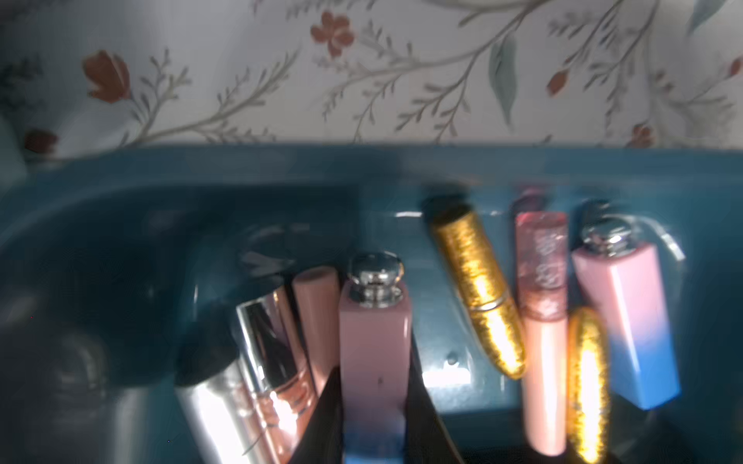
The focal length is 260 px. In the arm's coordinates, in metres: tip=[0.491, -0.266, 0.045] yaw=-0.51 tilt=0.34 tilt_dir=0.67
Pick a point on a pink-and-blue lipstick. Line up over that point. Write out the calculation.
Pink-and-blue lipstick: pixel (374, 333)
Where the gripper would land: (371, 379)
Error right in the picture ≈ -0.002 m
Error up in the picture ≈ 0.028 m
Picture right, in the arm's axes = (cos(yaw), sin(yaw)) = (cos(-0.51), sin(-0.51)) = (0.873, -0.488)
Picture up, in the arm's axes = (-sin(yaw), cos(yaw)) = (0.488, 0.873)
Move = error right × picture right + error up × picture up = -0.002 × (0.873, -0.488) + 0.028 × (0.488, 0.873) = (0.012, 0.025) m
Goal = tip + move = (0.491, -0.266) + (0.012, 0.025) = (0.503, -0.241) m
Distance to move = √(0.012² + 0.025²) = 0.028 m
Lined up before the move (within 0.02 m)? 0.028 ≥ 0.02, so no
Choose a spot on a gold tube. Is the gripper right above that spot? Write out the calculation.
Gold tube: pixel (478, 293)
Where the gripper would land: (371, 379)
Error right in the picture ≈ 0.040 m
Error up in the picture ≈ 0.028 m
Picture right, in the arm's axes = (cos(yaw), sin(yaw)) = (cos(-0.51), sin(-0.51)) = (0.873, -0.488)
Picture up, in the arm's axes = (-sin(yaw), cos(yaw)) = (0.488, 0.873)
Move = error right × picture right + error up × picture up = 0.040 × (0.873, -0.488) + 0.028 × (0.488, 0.873) = (0.049, 0.005) m
Goal = tip + move = (0.491, -0.266) + (0.049, 0.005) = (0.540, -0.261) m
Distance to move = √(0.049² + 0.005²) = 0.049 m
Lined up (within 0.02 m)? 0.049 ≥ 0.02, so no
